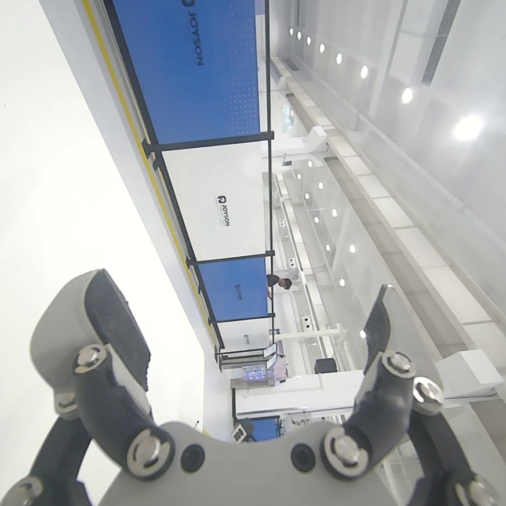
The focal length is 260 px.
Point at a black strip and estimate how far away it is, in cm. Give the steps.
Location: (261, 137)
Endpoints: (149, 149), (274, 135)
Apparent span = sqrt((274 - 149)^2 + (149 - 135)^2) = 126 px
True span: about 102.6 cm
Distance = focal length * true span / apparent span = 260 * 102.6 / 126 = 211.7 cm
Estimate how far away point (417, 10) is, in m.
3.090
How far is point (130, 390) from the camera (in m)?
0.080
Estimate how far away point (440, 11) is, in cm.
286.4
